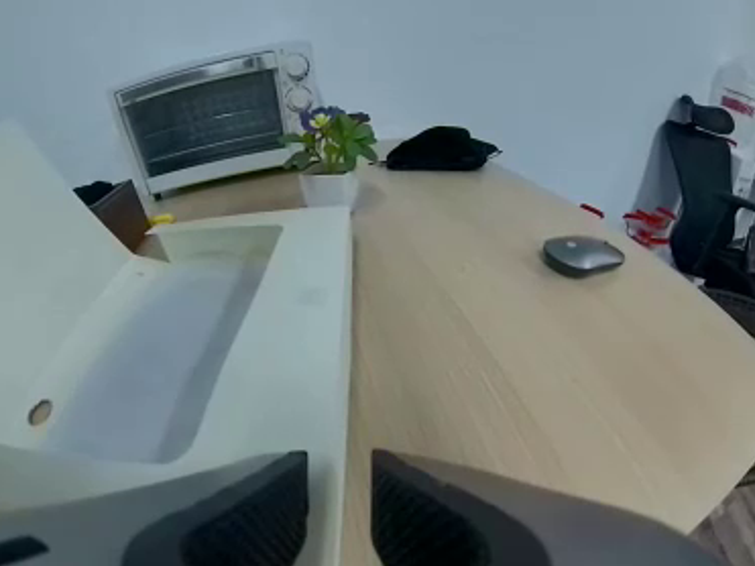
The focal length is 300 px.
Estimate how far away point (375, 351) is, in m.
0.225
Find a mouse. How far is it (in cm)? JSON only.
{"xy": [576, 257], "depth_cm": 26.3}
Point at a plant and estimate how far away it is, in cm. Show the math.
Location: (332, 141)
Opposite edges: (330, 108), (330, 174)
Apparent size = 174 - 108 = 66 px
True size ≈ 8.1 cm
Distance from the camera = focal length × true size / apparent size = 300 × 8.1 / 66 = 36.8 cm
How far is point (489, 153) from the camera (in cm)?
70.0
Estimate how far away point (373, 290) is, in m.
0.284
